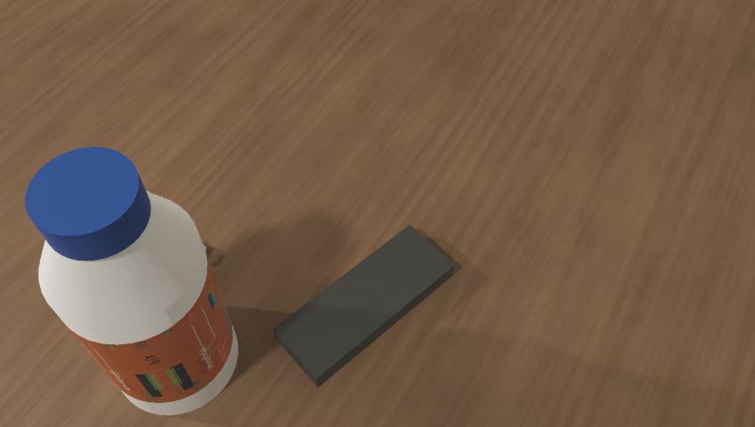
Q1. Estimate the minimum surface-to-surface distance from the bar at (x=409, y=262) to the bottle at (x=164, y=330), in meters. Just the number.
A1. 0.016

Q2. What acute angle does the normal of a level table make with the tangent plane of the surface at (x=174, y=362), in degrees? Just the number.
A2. 0

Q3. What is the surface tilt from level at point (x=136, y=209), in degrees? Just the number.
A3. 90

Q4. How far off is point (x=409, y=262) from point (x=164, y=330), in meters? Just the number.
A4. 0.118

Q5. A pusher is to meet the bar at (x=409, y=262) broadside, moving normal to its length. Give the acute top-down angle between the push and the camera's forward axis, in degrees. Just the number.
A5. 42

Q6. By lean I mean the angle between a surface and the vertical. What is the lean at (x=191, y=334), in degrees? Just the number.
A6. 0

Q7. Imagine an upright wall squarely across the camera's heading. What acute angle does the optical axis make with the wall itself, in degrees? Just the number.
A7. 34

